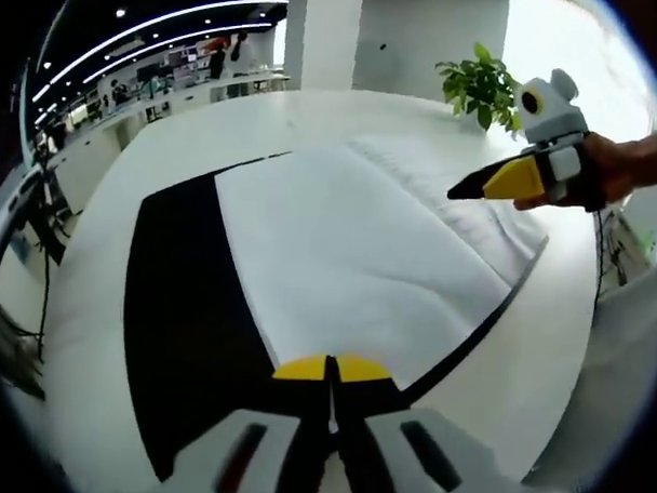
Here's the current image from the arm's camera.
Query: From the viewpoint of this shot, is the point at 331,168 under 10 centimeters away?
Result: No
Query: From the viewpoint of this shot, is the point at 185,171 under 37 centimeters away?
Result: Yes
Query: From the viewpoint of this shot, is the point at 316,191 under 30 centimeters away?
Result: Yes
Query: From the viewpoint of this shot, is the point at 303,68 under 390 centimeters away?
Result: Yes
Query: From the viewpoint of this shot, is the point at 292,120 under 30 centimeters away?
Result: No
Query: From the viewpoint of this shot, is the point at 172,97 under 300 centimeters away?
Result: Yes
